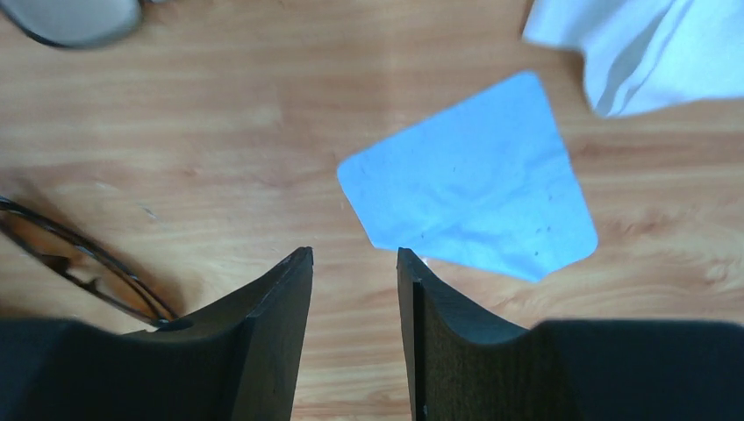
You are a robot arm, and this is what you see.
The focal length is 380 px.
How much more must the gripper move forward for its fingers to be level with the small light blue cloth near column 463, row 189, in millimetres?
91 mm forward.
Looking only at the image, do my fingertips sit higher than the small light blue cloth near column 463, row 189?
No.
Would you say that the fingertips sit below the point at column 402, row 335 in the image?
No.
